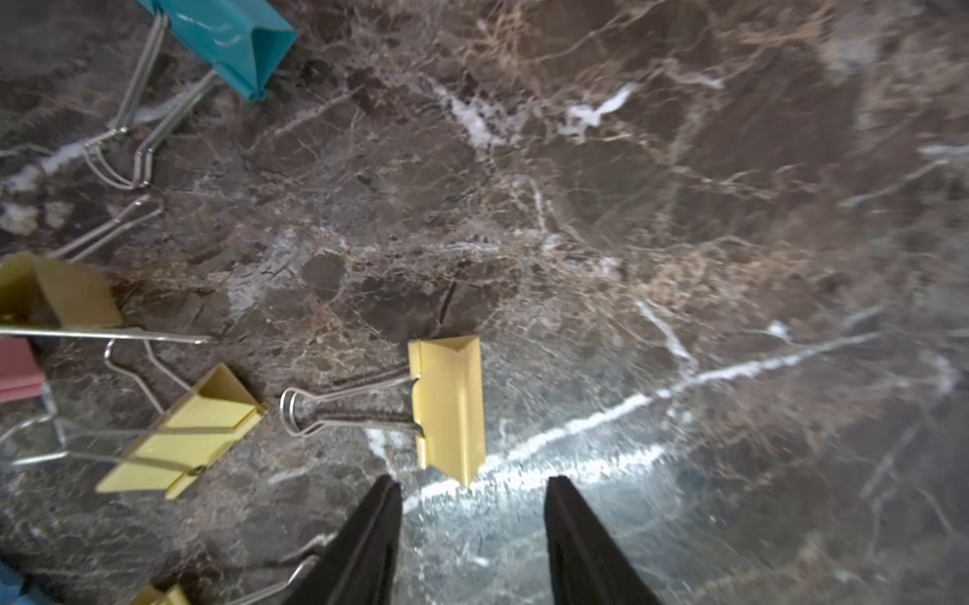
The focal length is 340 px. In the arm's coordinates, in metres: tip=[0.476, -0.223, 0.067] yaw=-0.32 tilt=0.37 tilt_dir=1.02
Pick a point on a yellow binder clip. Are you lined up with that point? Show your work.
Yellow binder clip: pixel (445, 425)
Going straight down, the gripper lands at: (466, 435)
Error right in the image ≈ -0.007 m
Error up in the image ≈ 0.002 m
Image right, in the arm's axes = (cos(yaw), sin(yaw)) = (cos(-0.32), sin(-0.32)) = (0.949, -0.315)
Image up, in the arm's axes = (-sin(yaw), cos(yaw)) = (0.315, 0.949)
Move = error right × image right + error up × image up = -0.007 × (0.949, -0.315) + 0.002 × (0.315, 0.949) = (-0.006, 0.004) m
New position = tip + move = (0.476, -0.223) + (-0.006, 0.004) = (0.470, -0.219) m
Length of the move = √((-0.006)² + 0.004²) = 0.007 m
Lined up (within 0.02 m)? 0.007 < 0.02, so yes
